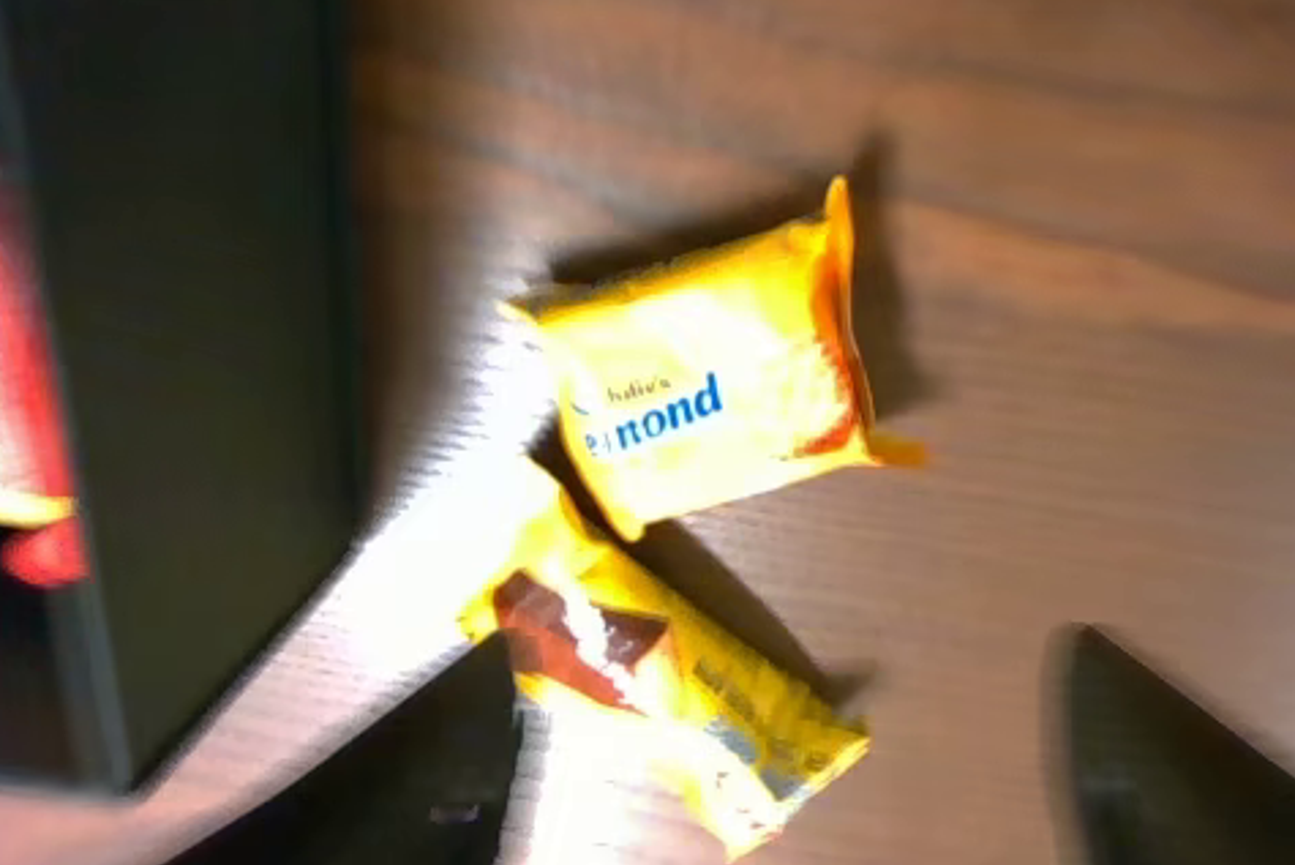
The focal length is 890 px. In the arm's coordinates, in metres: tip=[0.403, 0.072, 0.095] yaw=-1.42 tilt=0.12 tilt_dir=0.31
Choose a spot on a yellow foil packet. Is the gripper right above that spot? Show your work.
Yellow foil packet: pixel (620, 650)
Spot straight below the gripper: (789, 411)
Gap right in the image ≈ -0.039 m
Gap up in the image ≈ -0.062 m
Image right, in the arm's axes = (cos(yaw), sin(yaw)) = (cos(-1.42), sin(-1.42)) = (0.150, -0.989)
Image up, in the arm's axes = (-sin(yaw), cos(yaw)) = (0.989, 0.150)
Move = gap right × image right + gap up × image up = -0.039 × (0.150, -0.989) + (-0.062) × (0.989, 0.150) = (-0.067, 0.029) m
Target = tip + move = (0.403, 0.072) + (-0.067, 0.029) = (0.336, 0.101) m
Distance to move = √((-0.067)² + 0.029²) = 0.073 m
Lined up (within 0.02 m)? 0.073 ≥ 0.02, so no
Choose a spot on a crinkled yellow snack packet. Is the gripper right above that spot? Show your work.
Crinkled yellow snack packet: pixel (699, 350)
Spot straight below the gripper: (789, 411)
Gap right in the image ≈ -0.017 m
Gap up in the image ≈ 0.012 m
Image right, in the arm's axes = (cos(yaw), sin(yaw)) = (cos(-1.42), sin(-1.42)) = (0.150, -0.989)
Image up, in the arm's axes = (-sin(yaw), cos(yaw)) = (0.989, 0.150)
Move = gap right × image right + gap up × image up = -0.017 × (0.150, -0.989) + 0.012 × (0.989, 0.150) = (0.009, 0.019) m
Target = tip + move = (0.403, 0.072) + (0.009, 0.019) = (0.412, 0.091) m
Distance to move = √(0.009² + 0.019²) = 0.021 m
Lined up (within 0.02 m)? 0.021 ≥ 0.02, so no
